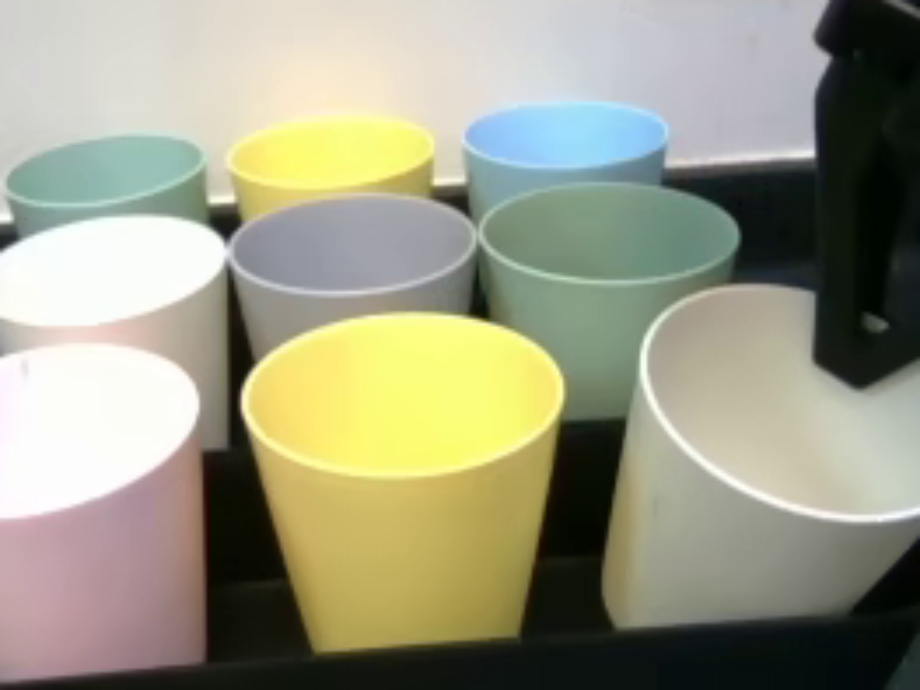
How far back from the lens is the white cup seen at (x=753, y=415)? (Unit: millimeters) 291
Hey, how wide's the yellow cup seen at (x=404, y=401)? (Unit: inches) 2.6
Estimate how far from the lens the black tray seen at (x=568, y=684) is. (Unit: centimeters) 27.4
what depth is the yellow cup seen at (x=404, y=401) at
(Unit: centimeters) 31.2
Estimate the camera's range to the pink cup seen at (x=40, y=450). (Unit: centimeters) 30.0
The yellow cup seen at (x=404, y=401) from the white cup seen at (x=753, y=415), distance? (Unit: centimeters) 9.1
